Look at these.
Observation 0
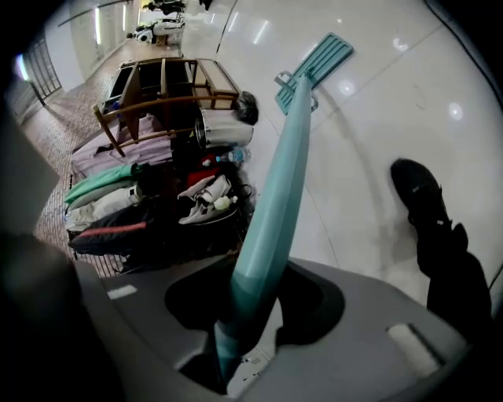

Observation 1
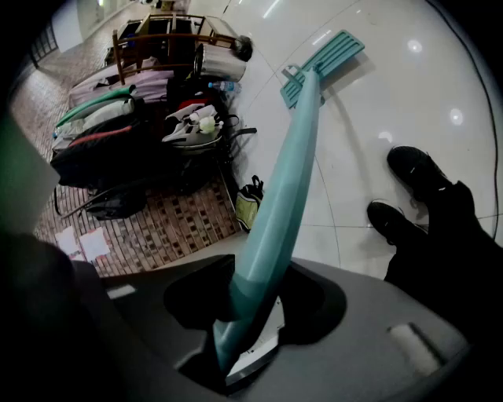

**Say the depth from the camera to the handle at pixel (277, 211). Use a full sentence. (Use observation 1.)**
The distance from the camera to the handle at pixel (277, 211) is 8.6 centimetres.

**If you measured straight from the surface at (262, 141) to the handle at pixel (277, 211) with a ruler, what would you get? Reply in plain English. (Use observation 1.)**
Straight-line distance, the surface at (262, 141) to the handle at pixel (277, 211): 64.6 centimetres.

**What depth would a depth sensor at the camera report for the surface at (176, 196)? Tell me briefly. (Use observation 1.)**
The depth at the surface at (176, 196) is 80.1 centimetres.

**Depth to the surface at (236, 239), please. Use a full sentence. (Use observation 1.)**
The camera's distance to the surface at (236, 239) comes out to 81.9 centimetres.

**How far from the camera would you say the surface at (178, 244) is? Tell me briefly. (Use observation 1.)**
The depth of the surface at (178, 244) is 76.0 centimetres.

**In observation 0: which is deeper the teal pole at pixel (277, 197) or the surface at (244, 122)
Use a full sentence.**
Looking at the teal pole at pixel (277, 197) and the surface at (244, 122), the one further back is the surface at (244, 122).

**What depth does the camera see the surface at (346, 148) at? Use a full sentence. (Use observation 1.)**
By my estimate, the surface at (346, 148) is 32.3 centimetres from the camera.

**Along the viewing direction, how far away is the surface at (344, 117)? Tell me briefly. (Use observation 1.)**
The surface at (344, 117) is at a depth of 28.7 centimetres.

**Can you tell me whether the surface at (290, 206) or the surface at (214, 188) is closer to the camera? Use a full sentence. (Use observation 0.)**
Of the surface at (214, 188) and the surface at (290, 206), the one nearer the lens is the surface at (290, 206).

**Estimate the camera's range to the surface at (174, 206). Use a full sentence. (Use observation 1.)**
By my estimate, the surface at (174, 206) is 78.3 centimetres from the camera.

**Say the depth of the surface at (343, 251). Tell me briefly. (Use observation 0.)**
The depth at the surface at (343, 251) is 38.5 centimetres.

